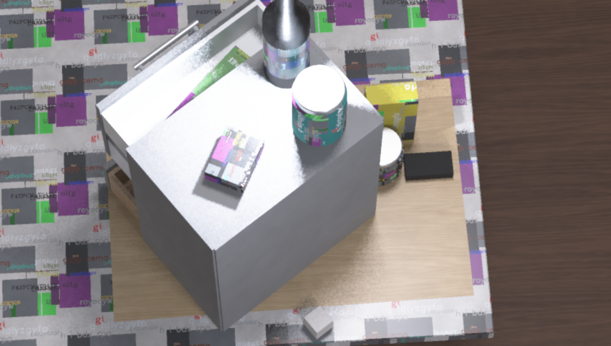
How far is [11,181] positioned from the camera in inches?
157.43

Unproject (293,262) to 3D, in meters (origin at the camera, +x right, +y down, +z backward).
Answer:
(-0.021, 0.157, -3.854)

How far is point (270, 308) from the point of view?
3909 mm

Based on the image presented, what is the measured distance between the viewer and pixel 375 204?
3925 mm

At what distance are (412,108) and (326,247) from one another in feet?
0.965

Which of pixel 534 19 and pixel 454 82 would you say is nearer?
pixel 454 82

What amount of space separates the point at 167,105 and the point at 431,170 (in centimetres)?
55.3

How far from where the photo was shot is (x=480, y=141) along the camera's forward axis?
16.057 feet

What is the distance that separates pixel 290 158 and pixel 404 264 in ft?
1.547

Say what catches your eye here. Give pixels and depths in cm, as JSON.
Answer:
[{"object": "box", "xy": [234, 158], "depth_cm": 352.7}, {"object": "cube", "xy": [318, 321], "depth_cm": 386.1}]

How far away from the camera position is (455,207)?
398.2cm

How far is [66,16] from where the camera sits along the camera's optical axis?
412.4 centimetres

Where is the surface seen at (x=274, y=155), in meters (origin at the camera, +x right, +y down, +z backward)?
(-0.051, -0.029, -3.561)

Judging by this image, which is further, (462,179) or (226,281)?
(462,179)

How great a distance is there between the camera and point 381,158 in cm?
391.4

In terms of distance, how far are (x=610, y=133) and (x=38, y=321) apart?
1574 mm

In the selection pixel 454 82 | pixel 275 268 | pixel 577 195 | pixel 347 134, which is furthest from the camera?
pixel 577 195

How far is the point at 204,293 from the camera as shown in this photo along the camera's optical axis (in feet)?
12.448
